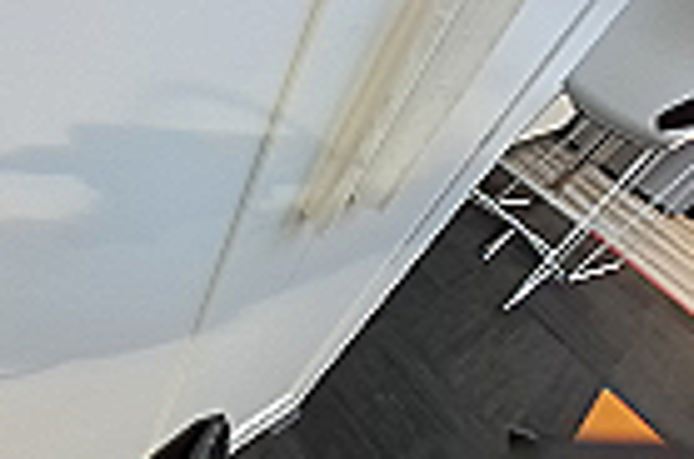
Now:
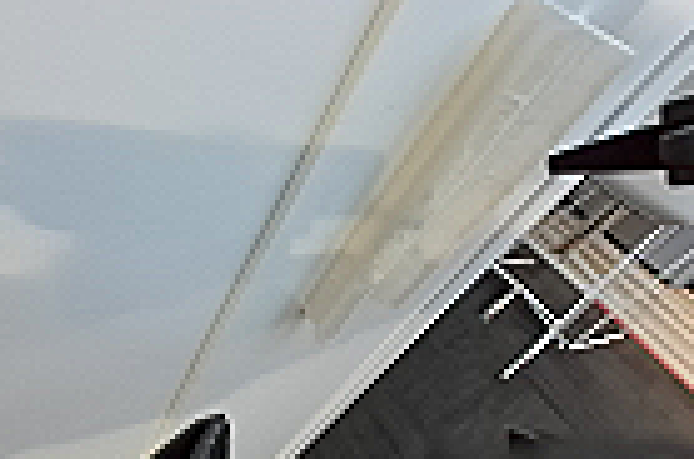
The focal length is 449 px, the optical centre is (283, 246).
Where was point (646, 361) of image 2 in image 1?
[643, 287]
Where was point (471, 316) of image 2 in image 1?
[471, 255]
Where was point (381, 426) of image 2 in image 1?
[390, 359]
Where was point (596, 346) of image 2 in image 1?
[592, 276]
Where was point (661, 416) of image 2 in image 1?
[657, 335]
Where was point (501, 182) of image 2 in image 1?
[453, 88]
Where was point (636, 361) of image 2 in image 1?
[633, 288]
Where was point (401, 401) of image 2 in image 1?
[408, 336]
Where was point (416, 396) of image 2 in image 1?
[422, 331]
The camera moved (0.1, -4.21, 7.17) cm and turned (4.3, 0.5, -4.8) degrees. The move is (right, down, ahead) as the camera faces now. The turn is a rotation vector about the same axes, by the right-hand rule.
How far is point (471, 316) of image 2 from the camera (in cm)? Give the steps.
Match in image 1: (471, 255)
Lens distortion: small
Without the rotation = (471, 255) rotated by (-4.3, -0.5, 4.8) degrees = (465, 304)
Parallax in y = 304 − 316 = -12 px
Pixels from centre = 304 − 246 = 58 px
Depth = (focal length × move down − pixels from centre × move ahead) ÷ parallax = (449 × (-4.21) − 58 × 7.17) ÷ (-12) = (-1890.29 − 415.86) ÷ (-12) = -2306.15 ÷ (-12) = 192.2 cm
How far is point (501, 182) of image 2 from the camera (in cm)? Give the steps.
Match in image 1: (453, 88)
Lens distortion: small
Without the rotation = (453, 88) rotated by (-4.3, -0.5, 4.8) degrees = (456, 139)
Parallax in x = 456 − 501 = -45 px
Pixels from centre = 456 − 283 = 173 px
Depth = (focal length × move right − pixels from centre × move ahead) ÷ parallax = (449 × 0.1 − 173 × 7.17) ÷ (-45) = (44.9 − 1240.41) ÷ (-45) = -1195.51 ÷ (-45) = 26.6 cm
